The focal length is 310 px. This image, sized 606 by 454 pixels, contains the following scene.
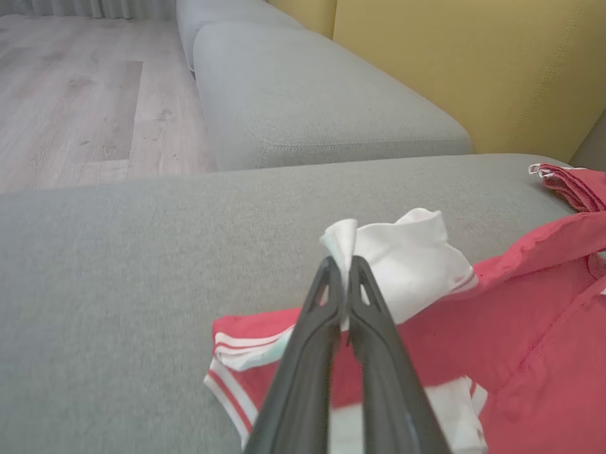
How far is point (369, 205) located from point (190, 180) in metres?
0.212

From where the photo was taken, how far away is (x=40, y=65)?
5.733ft

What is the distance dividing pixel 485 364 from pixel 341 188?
0.795 ft

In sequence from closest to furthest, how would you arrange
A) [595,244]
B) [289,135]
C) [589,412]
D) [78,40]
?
1. [589,412]
2. [595,244]
3. [289,135]
4. [78,40]

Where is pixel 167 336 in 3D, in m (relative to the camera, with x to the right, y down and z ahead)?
(-0.091, 0.074, 0.216)

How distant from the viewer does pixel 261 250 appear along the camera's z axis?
281mm

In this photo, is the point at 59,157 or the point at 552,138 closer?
the point at 552,138

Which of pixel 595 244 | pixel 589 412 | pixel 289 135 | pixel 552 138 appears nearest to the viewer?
pixel 589 412

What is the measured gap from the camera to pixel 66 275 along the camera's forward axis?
0.253 metres

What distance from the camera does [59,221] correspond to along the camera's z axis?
1.005ft

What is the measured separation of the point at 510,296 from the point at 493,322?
1.58 inches

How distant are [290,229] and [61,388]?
0.649 feet

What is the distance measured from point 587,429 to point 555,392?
0.090ft

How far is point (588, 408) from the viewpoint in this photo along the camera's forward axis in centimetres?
18.0

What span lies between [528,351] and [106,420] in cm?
28.9

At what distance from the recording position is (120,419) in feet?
0.584

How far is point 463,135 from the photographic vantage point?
2.286ft

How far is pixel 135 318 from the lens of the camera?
0.226 m

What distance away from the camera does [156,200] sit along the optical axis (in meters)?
0.341

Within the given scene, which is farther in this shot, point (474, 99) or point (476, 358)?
point (474, 99)

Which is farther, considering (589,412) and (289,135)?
(289,135)

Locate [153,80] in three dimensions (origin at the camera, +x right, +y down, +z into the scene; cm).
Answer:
(-77.4, -76.7, 172.6)

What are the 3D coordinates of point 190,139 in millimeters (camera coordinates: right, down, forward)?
(-428, -338, 1256)
